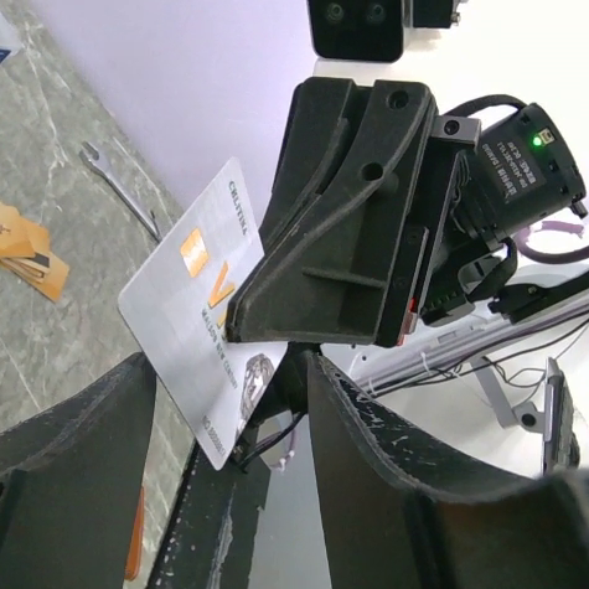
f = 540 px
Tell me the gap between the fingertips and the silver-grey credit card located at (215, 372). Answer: Close to 7 millimetres.
